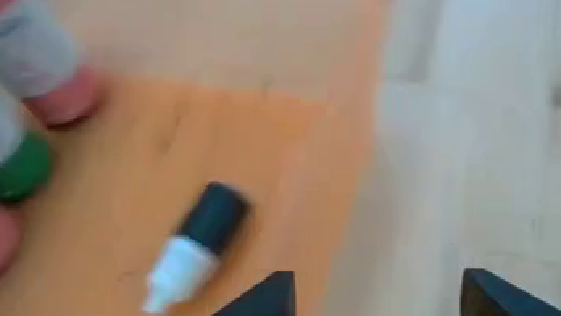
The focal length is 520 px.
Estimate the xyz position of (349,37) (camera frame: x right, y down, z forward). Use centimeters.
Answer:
(3.1, -5.4, 23.8)

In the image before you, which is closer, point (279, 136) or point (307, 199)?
point (307, 199)

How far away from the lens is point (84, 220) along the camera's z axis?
0.703 ft

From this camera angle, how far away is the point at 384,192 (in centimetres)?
18.7

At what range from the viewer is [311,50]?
23.9cm

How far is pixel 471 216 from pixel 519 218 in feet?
0.052

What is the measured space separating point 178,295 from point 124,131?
9.0 cm

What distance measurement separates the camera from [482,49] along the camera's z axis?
215 mm

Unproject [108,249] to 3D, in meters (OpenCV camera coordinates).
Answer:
(-0.064, 0.035, 0.202)

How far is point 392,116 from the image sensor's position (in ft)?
0.675

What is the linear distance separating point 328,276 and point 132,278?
72mm

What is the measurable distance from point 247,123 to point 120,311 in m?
0.089

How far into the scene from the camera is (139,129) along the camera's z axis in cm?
23.6

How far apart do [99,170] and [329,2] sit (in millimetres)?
130

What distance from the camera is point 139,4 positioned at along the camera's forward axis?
290 millimetres

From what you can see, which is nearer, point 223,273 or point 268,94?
point 223,273

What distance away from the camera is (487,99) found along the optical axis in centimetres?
20.0

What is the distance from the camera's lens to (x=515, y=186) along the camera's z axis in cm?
17.5

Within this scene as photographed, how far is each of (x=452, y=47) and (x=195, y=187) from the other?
121mm

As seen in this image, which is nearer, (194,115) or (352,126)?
(352,126)

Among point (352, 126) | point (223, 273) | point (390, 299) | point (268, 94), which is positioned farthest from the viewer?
point (268, 94)

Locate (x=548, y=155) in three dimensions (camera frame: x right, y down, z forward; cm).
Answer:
(9.6, -0.1, 17.9)

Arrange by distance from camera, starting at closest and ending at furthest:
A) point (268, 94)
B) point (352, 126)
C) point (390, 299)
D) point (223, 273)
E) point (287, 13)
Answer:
point (390, 299)
point (223, 273)
point (352, 126)
point (268, 94)
point (287, 13)
